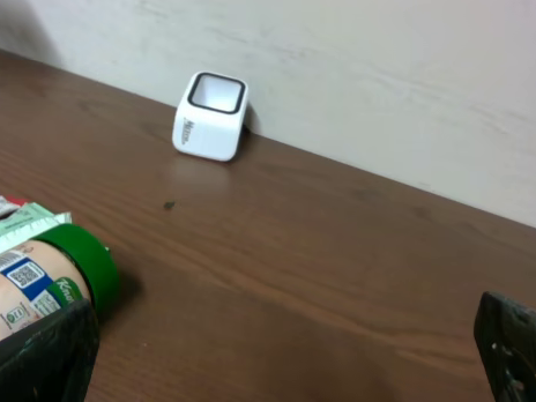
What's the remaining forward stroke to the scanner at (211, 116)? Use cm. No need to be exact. ~40 centimeters
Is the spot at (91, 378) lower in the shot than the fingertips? yes
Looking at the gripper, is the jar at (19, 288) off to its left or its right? left
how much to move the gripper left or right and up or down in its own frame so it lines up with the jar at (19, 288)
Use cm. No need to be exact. left: 14 centimeters, down: 6 centimeters
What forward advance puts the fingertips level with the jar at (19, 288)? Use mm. ~89 millimeters
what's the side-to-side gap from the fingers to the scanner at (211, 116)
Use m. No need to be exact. left: 0.09 meters
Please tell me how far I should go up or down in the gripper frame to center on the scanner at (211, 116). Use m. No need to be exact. down: 0.04 meters
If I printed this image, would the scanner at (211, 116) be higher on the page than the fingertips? yes
